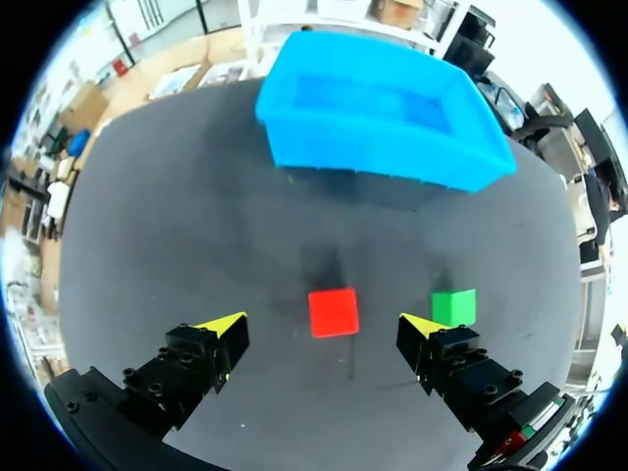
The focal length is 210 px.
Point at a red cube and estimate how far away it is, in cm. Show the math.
Pixel: (332, 306)
Edge pixels: (310, 315), (357, 310)
Size in pixels = √((357 − 310)² + (315 − 310)²) = 47 px
Actual size ≈ 3.0 cm
Distance = focal length × actual size / size in pixels = 210 × 3.0 / 47 = 13.4 cm
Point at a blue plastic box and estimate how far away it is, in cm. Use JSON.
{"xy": [349, 102], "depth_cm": 20.1}
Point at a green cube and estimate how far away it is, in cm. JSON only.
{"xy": [454, 306], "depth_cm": 13.3}
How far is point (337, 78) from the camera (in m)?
0.207
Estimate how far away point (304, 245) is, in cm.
16.3
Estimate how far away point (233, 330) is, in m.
0.089
